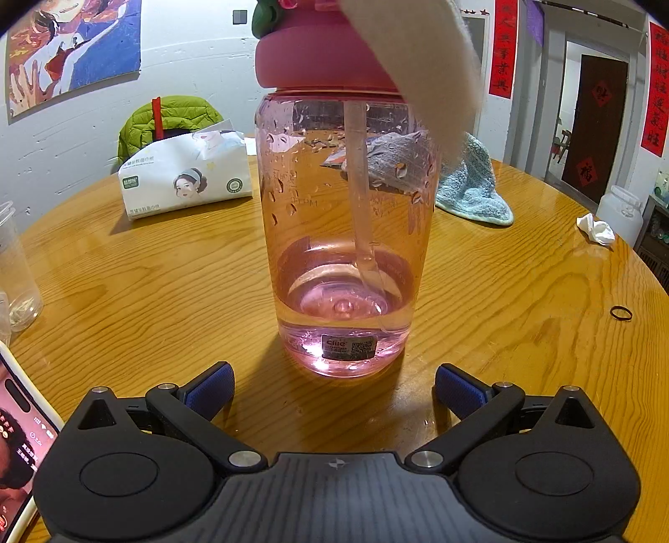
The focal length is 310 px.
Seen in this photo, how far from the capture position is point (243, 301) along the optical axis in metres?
0.201

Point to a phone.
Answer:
[21, 439]

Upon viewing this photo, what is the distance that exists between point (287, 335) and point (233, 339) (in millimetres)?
51

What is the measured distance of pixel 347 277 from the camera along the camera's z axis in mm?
111

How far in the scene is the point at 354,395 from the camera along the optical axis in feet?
0.484

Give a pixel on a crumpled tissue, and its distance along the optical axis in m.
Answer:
[596,228], 0.296 m

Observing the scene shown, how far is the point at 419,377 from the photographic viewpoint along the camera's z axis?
6.13 inches

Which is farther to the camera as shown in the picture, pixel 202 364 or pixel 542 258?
pixel 542 258

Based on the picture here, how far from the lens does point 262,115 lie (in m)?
0.087

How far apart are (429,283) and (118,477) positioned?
21.3cm

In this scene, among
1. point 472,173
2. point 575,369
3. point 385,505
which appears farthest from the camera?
point 472,173

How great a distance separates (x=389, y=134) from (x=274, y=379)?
0.410ft

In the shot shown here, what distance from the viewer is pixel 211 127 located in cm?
30.9

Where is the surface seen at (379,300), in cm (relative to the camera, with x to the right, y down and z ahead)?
(1.5, 0.4, 11.9)

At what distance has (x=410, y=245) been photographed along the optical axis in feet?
0.361

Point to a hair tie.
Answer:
(621, 312)

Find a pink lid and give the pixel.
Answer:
[318,63]

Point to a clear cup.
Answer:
[17,272]

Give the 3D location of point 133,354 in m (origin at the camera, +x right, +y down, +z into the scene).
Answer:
(-0.126, 0.039, 0.158)

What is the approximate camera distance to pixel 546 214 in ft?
1.151

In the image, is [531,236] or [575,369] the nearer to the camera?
[575,369]

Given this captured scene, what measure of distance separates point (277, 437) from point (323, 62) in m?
0.143

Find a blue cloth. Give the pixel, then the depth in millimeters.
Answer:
(477, 184), 333 millimeters
